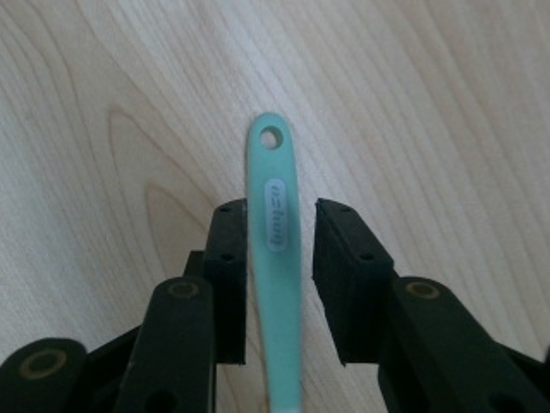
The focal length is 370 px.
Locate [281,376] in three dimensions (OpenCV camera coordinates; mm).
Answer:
(2, 62, 137)

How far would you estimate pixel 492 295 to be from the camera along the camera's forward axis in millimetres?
153

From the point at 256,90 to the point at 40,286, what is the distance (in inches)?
4.01

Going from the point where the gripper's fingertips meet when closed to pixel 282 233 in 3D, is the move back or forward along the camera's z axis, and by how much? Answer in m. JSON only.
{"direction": "forward", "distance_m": 0.020}

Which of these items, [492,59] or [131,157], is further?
[492,59]

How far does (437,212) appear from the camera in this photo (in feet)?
0.480

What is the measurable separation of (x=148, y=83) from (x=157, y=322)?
92 mm

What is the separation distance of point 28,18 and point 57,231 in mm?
71

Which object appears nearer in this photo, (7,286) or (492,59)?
(7,286)

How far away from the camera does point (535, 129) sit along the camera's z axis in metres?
0.151

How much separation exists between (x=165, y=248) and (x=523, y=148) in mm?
141

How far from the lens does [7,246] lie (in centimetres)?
12.0

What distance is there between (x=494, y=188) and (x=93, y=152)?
14.9cm

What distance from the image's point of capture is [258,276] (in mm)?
133

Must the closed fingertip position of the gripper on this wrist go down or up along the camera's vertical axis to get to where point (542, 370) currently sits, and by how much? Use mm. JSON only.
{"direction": "down", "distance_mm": 17}

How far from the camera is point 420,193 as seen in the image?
5.69 inches

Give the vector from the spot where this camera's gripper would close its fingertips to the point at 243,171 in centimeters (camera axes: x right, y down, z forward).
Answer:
(-1.3, -2.1, 2.0)

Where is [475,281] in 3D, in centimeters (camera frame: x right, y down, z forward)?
(7.8, 2.9, 15.1)

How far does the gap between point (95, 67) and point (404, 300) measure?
0.118 metres

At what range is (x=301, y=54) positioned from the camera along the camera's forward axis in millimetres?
133

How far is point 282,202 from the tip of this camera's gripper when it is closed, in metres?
0.021

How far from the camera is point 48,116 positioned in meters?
0.120

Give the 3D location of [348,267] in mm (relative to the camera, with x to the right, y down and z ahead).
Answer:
(15, 13, 78)

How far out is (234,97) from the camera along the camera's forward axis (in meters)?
0.130
